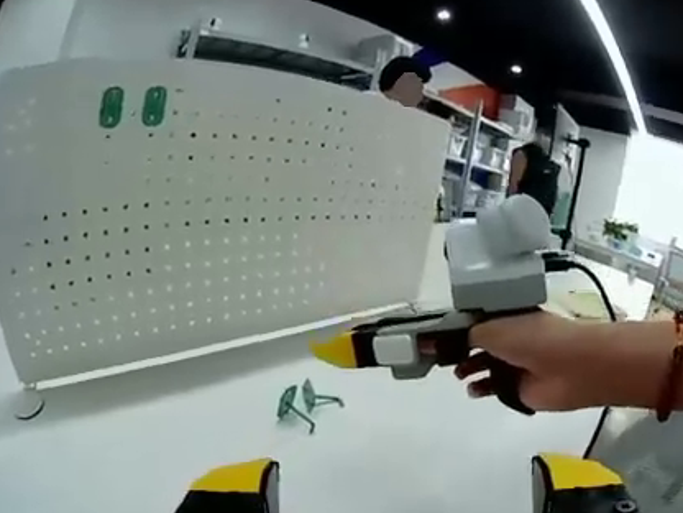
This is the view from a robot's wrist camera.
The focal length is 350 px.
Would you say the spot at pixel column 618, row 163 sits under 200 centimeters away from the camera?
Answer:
No.
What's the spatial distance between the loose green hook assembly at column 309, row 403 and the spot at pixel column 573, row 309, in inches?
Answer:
29.3 inches.
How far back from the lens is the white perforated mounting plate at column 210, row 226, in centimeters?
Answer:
40.8 centimeters.
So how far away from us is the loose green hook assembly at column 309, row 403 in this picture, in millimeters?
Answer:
360 millimeters.
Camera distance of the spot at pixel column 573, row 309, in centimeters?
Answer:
74.6 centimeters.
